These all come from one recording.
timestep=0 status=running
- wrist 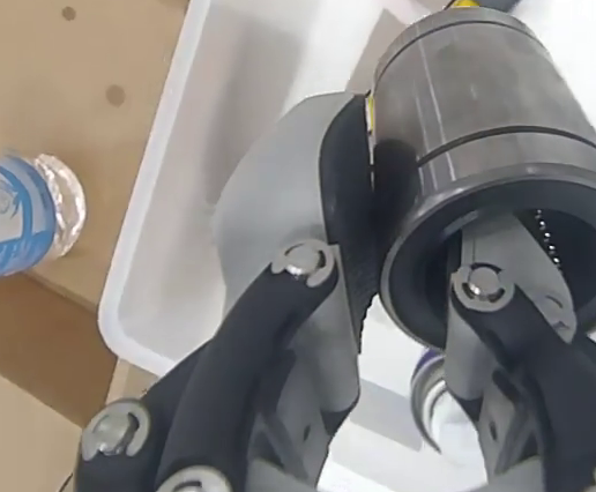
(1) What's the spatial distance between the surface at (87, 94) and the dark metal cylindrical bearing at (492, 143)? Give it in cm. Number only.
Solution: 29.8
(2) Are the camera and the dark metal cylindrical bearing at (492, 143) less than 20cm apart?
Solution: yes
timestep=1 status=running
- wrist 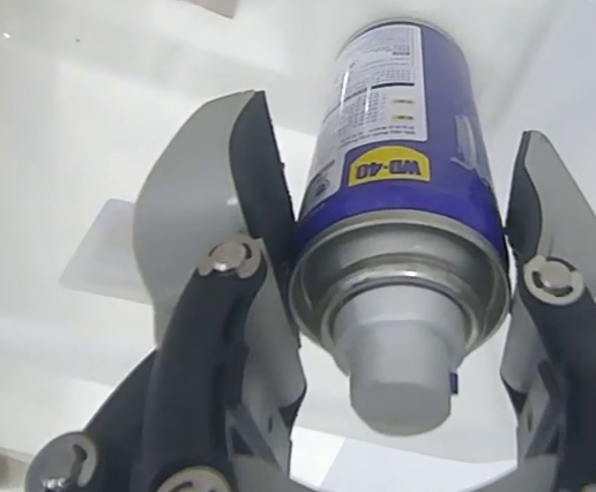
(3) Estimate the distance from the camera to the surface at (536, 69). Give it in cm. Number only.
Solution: 16.2
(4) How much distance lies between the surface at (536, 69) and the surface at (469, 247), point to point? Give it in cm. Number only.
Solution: 9.4
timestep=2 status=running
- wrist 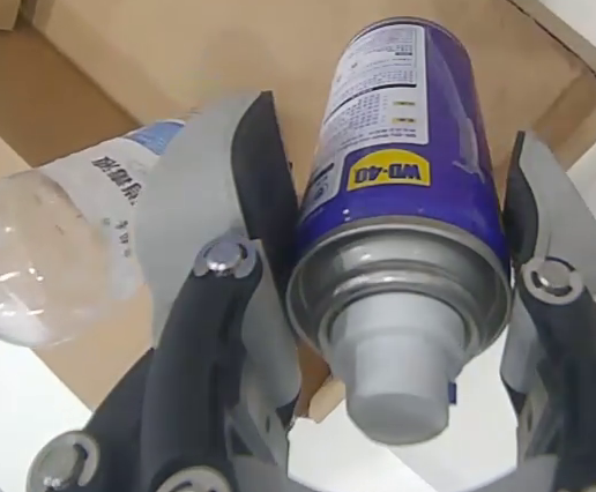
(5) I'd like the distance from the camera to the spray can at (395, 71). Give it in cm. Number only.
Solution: 13.1
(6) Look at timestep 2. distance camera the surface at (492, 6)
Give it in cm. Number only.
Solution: 21.4
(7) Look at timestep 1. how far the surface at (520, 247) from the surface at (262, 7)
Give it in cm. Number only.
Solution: 10.9
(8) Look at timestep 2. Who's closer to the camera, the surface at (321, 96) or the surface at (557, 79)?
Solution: surface at (557, 79)
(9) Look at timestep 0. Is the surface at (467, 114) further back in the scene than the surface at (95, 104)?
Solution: no
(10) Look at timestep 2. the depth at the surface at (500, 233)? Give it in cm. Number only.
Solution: 10.7
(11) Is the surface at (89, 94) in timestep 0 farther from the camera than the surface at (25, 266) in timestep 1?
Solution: yes
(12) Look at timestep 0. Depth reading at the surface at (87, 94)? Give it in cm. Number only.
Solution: 34.2
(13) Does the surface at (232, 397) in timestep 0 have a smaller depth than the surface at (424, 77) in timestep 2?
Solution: yes
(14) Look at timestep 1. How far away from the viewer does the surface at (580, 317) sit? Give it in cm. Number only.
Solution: 8.3
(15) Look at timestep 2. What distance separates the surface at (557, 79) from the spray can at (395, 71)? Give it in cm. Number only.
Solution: 12.1
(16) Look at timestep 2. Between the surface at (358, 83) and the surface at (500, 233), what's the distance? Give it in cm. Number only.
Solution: 5.4
